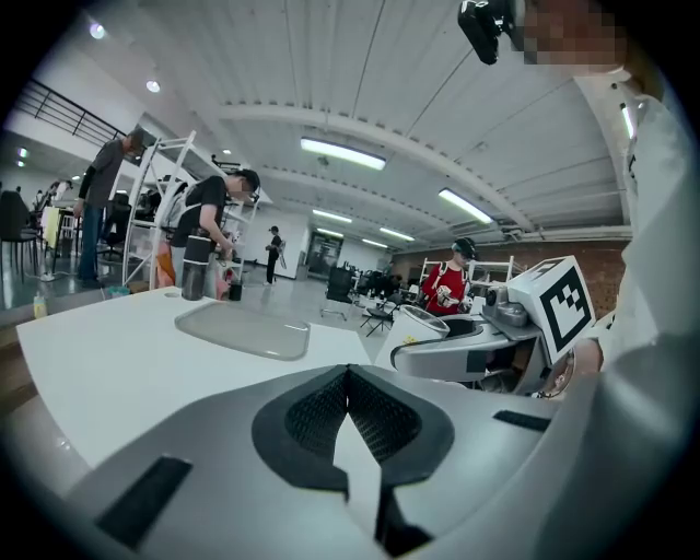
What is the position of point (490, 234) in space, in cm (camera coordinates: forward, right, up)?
(313.7, 332.1, 110.3)

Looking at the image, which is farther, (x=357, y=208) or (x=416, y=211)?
(x=357, y=208)

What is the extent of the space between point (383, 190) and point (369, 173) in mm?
667

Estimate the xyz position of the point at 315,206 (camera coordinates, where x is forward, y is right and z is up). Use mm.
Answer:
(4983, -1087, 2412)

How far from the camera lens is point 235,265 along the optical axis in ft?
8.984

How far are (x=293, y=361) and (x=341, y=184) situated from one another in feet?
13.658

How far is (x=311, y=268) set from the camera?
5146 mm

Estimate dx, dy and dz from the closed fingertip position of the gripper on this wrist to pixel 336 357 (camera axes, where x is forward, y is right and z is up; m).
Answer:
(0.322, -0.044, -0.156)

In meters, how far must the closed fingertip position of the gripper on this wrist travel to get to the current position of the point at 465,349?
0.084

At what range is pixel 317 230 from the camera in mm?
5037

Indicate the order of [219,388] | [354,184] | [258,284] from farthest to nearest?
[258,284], [354,184], [219,388]

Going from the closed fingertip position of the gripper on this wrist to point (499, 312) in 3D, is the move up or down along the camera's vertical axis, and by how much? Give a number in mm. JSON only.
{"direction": "up", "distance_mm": 22}

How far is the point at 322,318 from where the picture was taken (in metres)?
3.075

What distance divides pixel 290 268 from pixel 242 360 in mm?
5428

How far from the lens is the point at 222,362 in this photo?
26.8cm

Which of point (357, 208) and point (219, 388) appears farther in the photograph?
point (357, 208)

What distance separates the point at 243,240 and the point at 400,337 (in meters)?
3.825

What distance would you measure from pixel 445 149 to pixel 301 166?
2899 millimetres

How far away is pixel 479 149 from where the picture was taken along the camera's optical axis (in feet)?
4.822

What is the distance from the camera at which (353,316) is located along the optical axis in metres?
3.645

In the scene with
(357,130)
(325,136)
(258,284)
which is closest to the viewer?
(357,130)

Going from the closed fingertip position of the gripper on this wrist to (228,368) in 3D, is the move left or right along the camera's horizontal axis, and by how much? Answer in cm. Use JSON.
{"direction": "left", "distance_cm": 24.6}

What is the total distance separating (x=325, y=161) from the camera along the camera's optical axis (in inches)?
88.53

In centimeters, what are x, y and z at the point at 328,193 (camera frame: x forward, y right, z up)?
(419.0, -56.8, 241.4)

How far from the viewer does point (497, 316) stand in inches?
5.27

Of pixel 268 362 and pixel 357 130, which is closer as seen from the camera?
pixel 268 362

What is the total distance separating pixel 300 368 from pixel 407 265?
514.5 centimetres
